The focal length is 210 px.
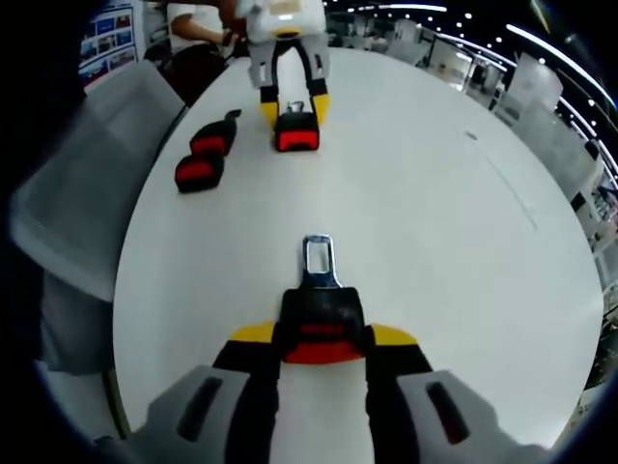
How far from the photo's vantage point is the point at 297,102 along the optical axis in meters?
0.30

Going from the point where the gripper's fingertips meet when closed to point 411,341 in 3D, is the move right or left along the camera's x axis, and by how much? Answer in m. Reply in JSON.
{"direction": "right", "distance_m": 0.041}

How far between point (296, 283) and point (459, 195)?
0.22 m

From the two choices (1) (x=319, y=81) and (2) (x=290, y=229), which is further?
(1) (x=319, y=81)

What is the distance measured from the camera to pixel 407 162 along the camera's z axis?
0.750 feet

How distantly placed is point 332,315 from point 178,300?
0.12m

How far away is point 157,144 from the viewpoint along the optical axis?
262mm

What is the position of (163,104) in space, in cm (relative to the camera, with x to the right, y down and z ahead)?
(-31.9, -27.8, 26.9)

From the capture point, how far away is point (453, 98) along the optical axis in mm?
513

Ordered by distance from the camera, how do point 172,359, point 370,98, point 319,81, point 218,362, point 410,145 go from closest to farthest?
point 218,362
point 172,359
point 319,81
point 410,145
point 370,98

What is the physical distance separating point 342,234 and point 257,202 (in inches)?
3.32

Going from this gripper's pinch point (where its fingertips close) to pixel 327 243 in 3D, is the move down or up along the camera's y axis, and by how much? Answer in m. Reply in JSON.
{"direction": "up", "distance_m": 0.057}

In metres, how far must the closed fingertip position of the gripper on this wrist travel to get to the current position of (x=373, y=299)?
0.04

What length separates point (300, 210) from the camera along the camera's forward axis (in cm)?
18.2

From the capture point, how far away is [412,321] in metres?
0.13

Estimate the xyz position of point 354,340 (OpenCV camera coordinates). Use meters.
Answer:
(0.023, 0.060, 0.106)

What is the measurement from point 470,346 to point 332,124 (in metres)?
0.32

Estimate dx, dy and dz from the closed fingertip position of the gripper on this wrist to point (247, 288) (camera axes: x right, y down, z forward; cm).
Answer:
(-5.5, -2.4, 1.7)

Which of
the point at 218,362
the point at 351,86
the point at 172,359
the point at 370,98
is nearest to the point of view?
the point at 218,362

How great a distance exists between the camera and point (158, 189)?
196 millimetres

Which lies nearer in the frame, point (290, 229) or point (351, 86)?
point (290, 229)

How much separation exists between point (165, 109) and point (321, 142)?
1.162 feet

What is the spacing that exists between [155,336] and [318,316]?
137 millimetres

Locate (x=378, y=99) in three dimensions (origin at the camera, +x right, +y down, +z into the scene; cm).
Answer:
(13.5, -29.9, 35.5)

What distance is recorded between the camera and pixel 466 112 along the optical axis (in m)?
0.43

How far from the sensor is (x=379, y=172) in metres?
0.21

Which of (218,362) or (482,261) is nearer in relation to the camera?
(218,362)
